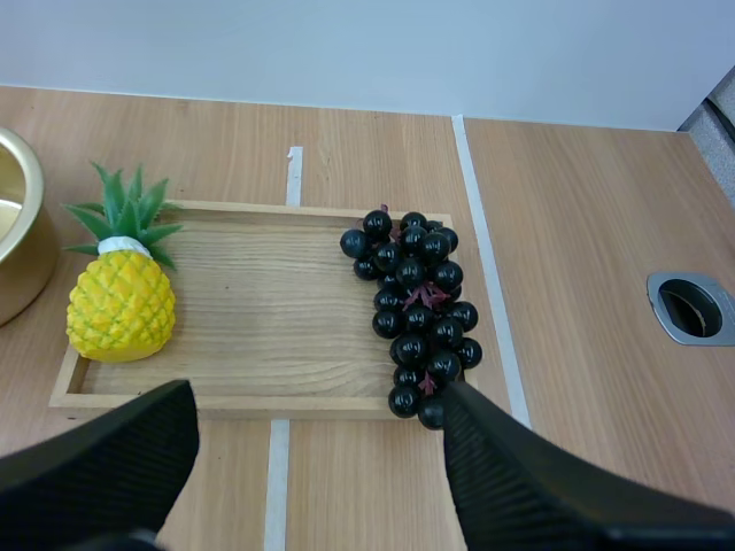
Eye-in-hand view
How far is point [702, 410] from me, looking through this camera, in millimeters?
329 millimeters

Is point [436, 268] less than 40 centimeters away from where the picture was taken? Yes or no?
yes

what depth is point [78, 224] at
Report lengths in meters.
0.348 meters

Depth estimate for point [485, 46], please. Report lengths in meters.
0.403 meters

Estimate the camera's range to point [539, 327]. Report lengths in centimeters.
34.8 centimeters

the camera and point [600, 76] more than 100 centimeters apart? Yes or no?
no

